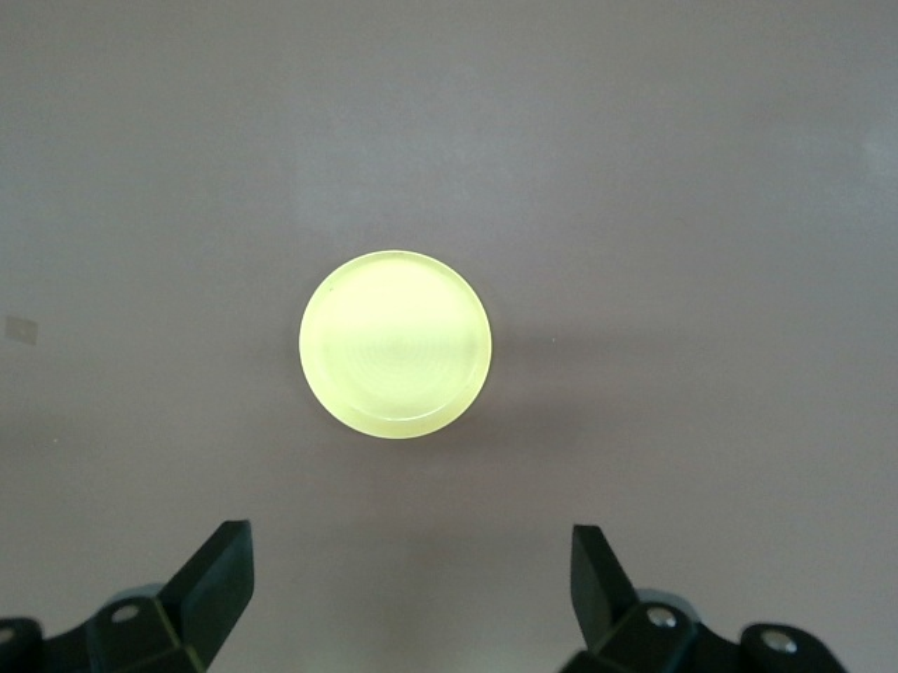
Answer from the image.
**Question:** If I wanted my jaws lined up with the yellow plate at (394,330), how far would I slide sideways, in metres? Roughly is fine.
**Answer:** 0.04 metres to the left to line up with the yellow plate at (394,330).

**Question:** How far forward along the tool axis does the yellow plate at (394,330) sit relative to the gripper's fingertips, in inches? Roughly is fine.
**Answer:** That'd be 15 inches.

